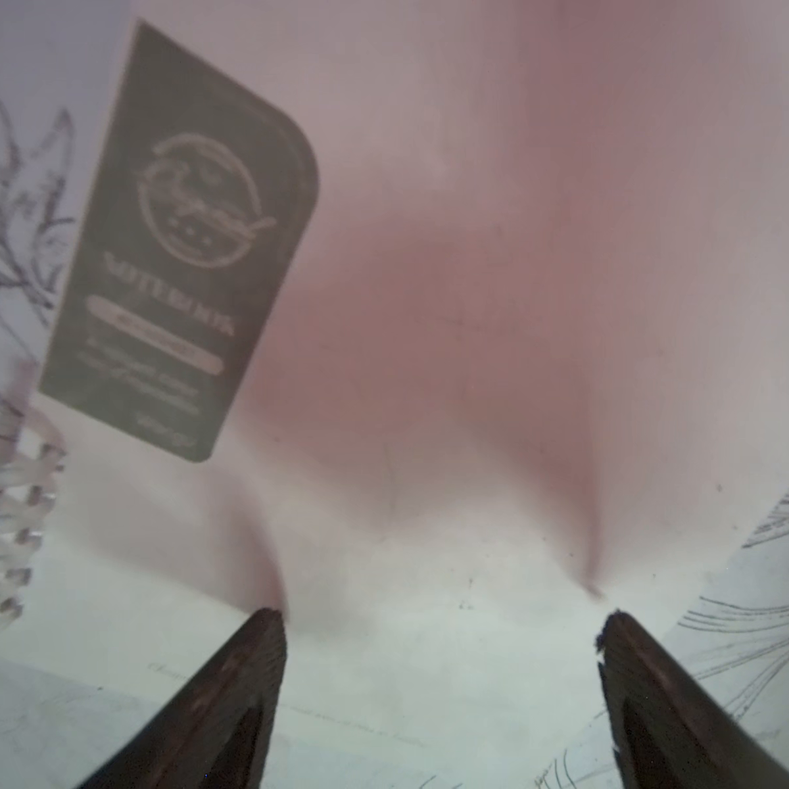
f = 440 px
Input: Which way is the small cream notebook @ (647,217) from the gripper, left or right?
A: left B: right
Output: B
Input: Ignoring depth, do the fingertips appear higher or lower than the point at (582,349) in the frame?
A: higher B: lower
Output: B
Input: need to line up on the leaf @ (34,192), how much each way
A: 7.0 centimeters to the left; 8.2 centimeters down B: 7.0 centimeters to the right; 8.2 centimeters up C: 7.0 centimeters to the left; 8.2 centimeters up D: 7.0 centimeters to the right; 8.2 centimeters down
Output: C
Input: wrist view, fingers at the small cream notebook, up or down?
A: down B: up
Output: B
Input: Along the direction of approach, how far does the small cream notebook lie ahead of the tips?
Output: 2.2 centimeters
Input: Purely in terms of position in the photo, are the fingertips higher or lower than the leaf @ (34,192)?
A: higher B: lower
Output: B
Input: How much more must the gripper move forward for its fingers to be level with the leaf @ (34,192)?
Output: 1.9 centimeters
